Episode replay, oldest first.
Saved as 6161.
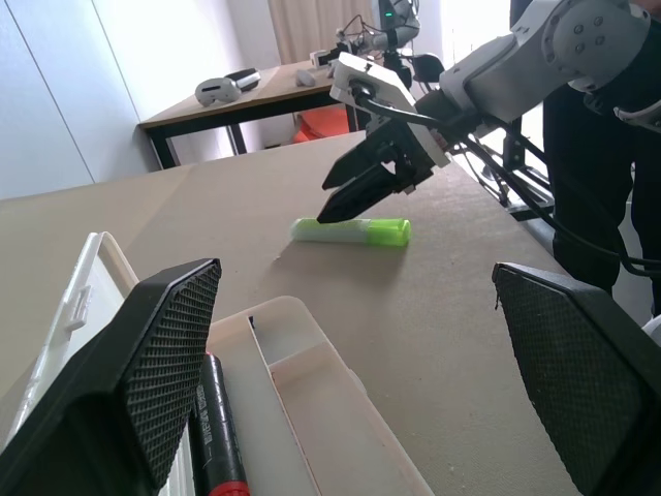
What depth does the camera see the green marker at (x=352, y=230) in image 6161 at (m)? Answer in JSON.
{"estimate_m": 0.372}
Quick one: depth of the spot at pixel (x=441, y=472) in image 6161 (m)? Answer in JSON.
{"estimate_m": 0.174}
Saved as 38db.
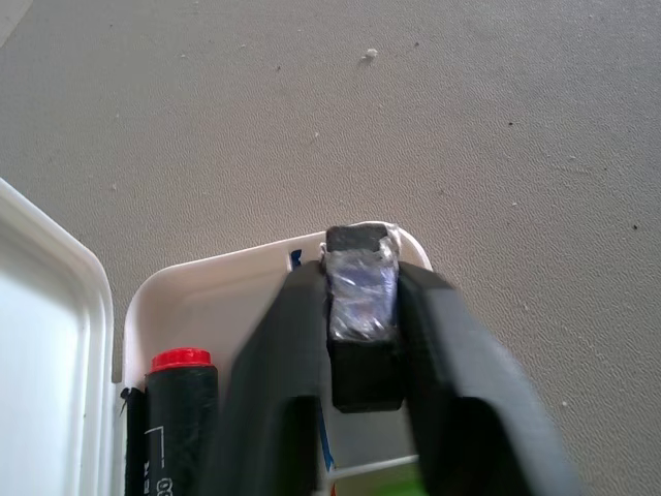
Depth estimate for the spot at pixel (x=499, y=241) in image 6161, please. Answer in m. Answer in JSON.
{"estimate_m": 0.338}
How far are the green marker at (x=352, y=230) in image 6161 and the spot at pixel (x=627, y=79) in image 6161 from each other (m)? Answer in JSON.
{"estimate_m": 0.227}
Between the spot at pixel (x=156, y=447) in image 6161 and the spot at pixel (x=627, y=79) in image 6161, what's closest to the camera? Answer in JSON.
{"estimate": "spot at pixel (x=156, y=447) in image 6161"}
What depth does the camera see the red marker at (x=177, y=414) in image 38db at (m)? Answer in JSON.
{"estimate_m": 0.104}
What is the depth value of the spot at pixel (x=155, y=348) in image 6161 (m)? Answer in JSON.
{"estimate_m": 0.067}
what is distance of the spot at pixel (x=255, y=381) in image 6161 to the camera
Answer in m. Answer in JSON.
{"estimate_m": 0.230}
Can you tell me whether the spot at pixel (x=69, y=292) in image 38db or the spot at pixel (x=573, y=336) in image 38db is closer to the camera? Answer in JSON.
{"estimate": "spot at pixel (x=573, y=336) in image 38db"}
